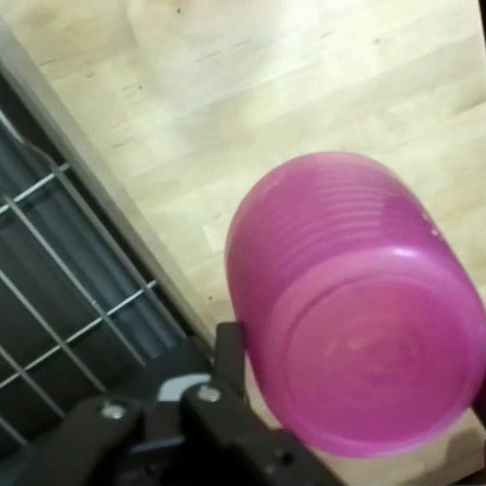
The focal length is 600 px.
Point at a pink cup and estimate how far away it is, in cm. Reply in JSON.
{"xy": [360, 315], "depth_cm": 13.9}
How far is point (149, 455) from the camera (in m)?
0.113
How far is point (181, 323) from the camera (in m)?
0.387
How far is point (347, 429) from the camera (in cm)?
15.0
